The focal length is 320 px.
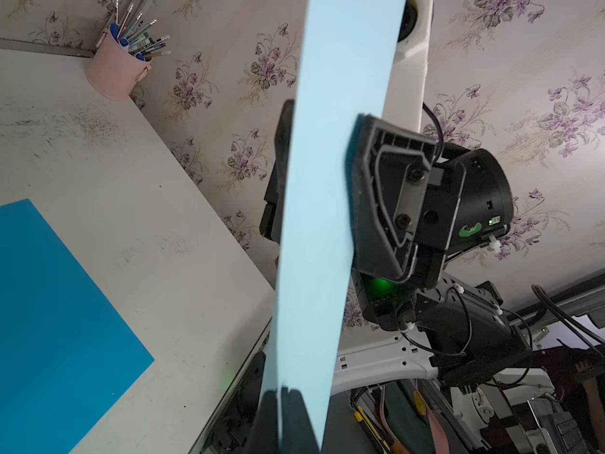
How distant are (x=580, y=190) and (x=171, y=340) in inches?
30.20

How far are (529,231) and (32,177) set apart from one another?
35.06 inches

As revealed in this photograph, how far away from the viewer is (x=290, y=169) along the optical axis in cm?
7.5

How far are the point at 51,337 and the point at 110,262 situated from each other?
0.138m

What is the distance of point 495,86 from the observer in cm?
61.1

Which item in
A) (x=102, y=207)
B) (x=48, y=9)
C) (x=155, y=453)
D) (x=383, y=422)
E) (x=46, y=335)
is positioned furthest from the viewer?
(x=383, y=422)

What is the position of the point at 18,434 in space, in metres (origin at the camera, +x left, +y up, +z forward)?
(0.311, -0.212, 0.338)

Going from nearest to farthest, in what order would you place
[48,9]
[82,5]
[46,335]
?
[46,335], [48,9], [82,5]

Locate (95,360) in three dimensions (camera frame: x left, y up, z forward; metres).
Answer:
(0.286, -0.171, 0.431)

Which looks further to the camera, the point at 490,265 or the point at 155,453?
the point at 490,265

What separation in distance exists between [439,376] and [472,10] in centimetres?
58.0

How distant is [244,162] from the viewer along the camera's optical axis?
0.796 meters

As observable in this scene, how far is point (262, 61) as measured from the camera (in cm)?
71.0

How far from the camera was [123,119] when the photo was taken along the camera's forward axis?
703mm

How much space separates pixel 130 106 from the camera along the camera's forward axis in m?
0.743

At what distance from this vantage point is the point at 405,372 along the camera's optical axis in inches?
19.54

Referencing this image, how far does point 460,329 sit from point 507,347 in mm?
87

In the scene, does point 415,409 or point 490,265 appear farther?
point 415,409

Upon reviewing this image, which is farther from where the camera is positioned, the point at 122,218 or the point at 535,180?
the point at 535,180

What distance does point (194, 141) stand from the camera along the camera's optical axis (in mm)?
815

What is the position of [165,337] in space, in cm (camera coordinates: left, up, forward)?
(22.9, -17.1, 52.7)

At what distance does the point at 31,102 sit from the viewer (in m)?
0.546

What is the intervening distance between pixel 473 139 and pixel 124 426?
73.3cm
